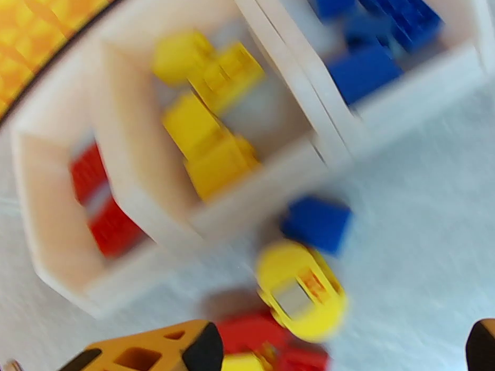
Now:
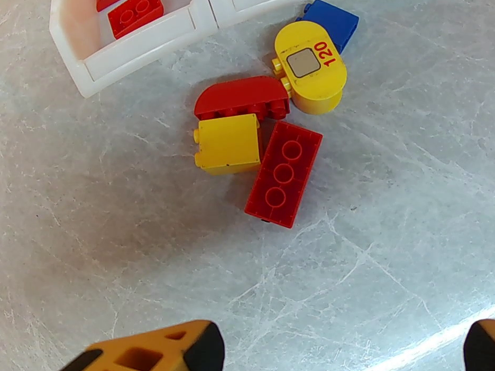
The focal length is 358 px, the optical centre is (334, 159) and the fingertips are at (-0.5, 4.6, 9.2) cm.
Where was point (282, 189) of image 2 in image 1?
out of view
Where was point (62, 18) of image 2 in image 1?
[44, 260]
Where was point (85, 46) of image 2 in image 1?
[79, 267]
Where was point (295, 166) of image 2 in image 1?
out of view
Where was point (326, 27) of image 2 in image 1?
[311, 240]
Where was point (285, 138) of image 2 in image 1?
[291, 368]
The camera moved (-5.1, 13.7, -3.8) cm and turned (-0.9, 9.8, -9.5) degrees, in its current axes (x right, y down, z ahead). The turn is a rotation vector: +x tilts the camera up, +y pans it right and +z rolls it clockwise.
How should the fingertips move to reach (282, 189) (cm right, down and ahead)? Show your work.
Same point in image 1: out of view, so can't triangulate
Depth: about 22.3 cm
Right of the camera = (x - centre x) * depth / focal length = (282 - 334) * 22.3 / 358 = -3.2 cm
Down from the camera = (y - centre y) * depth / focal length = (189 - 159) * 22.3 / 358 = 1.9 cm
From the fingertips = (right, down, depth) - fingertips = (-3.2, 1.9, 22.3) - (-0.5, 4.6, 9.2) = (-2.7, -2.7, 13.1) cm
If I closed now, would that point be between the fingertips? no
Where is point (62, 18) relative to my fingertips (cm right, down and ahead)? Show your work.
Same point in image 1: (44, 260)
Lens distortion: too large to triangulate
Depth: about 18.0 cm
Right of the camera: about -20.0 cm
Down from the camera: about -10.4 cm
From the fingertips = (right, down, depth) - fingertips = (-20.0, -10.4, 18.0) - (-0.5, 4.6, 9.2) = (-19.5, -15.0, 8.8) cm
If I closed now, would that point be between the fingertips? no
